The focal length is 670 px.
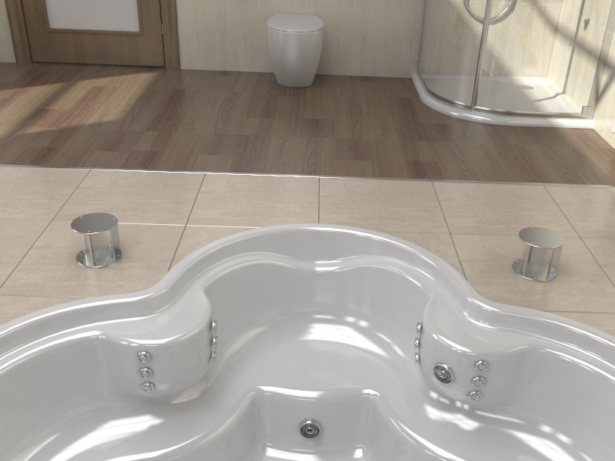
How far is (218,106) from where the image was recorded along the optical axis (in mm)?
3815

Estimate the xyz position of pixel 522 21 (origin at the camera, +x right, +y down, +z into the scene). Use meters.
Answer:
(1.11, -1.07, 3.45)

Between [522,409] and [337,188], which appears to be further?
[337,188]

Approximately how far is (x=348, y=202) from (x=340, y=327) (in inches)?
20.4

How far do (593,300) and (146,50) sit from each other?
10.9 ft

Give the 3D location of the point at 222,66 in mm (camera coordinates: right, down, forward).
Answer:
(-559, -1080, 4466)

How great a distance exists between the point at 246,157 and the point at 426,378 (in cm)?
146

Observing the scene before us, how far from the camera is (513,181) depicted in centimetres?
300

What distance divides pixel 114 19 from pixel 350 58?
1.53m

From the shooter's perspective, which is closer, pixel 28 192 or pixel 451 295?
pixel 451 295

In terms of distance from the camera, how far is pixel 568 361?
6.48 ft

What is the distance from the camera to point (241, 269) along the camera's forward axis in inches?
94.9

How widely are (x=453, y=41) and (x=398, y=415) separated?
227 centimetres

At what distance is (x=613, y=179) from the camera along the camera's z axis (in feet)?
10.0

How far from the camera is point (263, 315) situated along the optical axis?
2.56 meters

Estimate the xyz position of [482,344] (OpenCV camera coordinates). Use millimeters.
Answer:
(529, 344, 2012)

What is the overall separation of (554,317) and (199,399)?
118 cm

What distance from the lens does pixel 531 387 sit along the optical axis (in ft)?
6.82

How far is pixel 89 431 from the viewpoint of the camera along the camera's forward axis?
6.88 feet

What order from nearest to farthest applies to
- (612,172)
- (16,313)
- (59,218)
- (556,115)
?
1. (16,313)
2. (59,218)
3. (612,172)
4. (556,115)

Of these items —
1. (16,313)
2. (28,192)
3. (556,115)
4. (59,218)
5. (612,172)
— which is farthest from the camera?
(556,115)

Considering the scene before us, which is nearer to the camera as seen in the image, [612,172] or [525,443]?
[525,443]

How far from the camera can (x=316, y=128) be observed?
3.54 metres
